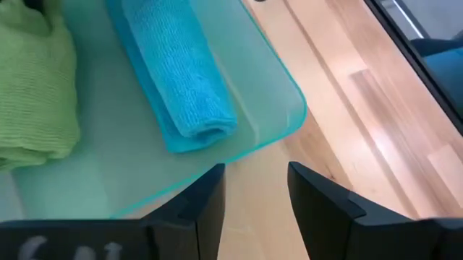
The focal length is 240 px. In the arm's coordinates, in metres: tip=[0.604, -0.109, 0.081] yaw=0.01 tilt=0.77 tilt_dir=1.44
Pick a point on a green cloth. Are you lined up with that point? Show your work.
Green cloth: at (39, 127)
Spot straight below the gripper: (233, 197)
Gap right in the image ≈ -0.119 m
Gap up in the image ≈ 0.029 m
Image right, in the arm's axes = (cos(yaw), sin(yaw)) = (cos(0.01), sin(0.01)) = (1.000, 0.010)
Image up, in the arm's axes = (-sin(yaw), cos(yaw)) = (-0.010, 1.000)
Move = gap right × image right + gap up × image up = -0.119 × (1.000, 0.010) + 0.029 × (-0.010, 1.000) = (-0.119, 0.028) m
New position = tip + move = (0.604, -0.109) + (-0.119, 0.028) = (0.485, -0.081) m
Distance to move = √((-0.119)² + 0.028²) = 0.122 m
Lined up (within 0.02 m)? 0.122 ≥ 0.02, so no
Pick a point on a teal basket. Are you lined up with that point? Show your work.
Teal basket: at (119, 172)
Spot straight below the gripper: (233, 197)
Gap right in the image ≈ -0.085 m
Gap up in the image ≈ 0.015 m
Image right, in the arm's axes = (cos(yaw), sin(yaw)) = (cos(0.01), sin(0.01)) = (1.000, 0.010)
Image up, in the arm's axes = (-sin(yaw), cos(yaw)) = (-0.010, 1.000)
Move = gap right × image right + gap up × image up = -0.085 × (1.000, 0.010) + 0.015 × (-0.010, 1.000) = (-0.085, 0.014) m
New position = tip + move = (0.604, -0.109) + (-0.085, 0.014) = (0.519, -0.095) m
Distance to move = √((-0.085)² + 0.014²) = 0.086 m
Lined up (within 0.02 m)? 0.086 ≥ 0.02, so no
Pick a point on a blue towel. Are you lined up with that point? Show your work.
Blue towel: at (156, 24)
Spot straight below the gripper: (233, 197)
Gap right in the image ≈ -0.063 m
Gap up in the image ≈ 0.113 m
Image right, in the arm's axes = (cos(yaw), sin(yaw)) = (cos(0.01), sin(0.01)) = (1.000, 0.010)
Image up, in the arm's axes = (-sin(yaw), cos(yaw)) = (-0.010, 1.000)
Move = gap right × image right + gap up × image up = -0.063 × (1.000, 0.010) + 0.113 × (-0.010, 1.000) = (-0.064, 0.112) m
New position = tip + move = (0.604, -0.109) + (-0.064, 0.112) = (0.540, 0.003) m
Distance to move = √((-0.064)² + 0.112²) = 0.129 m
Lined up (within 0.02 m)? 0.129 ≥ 0.02, so no
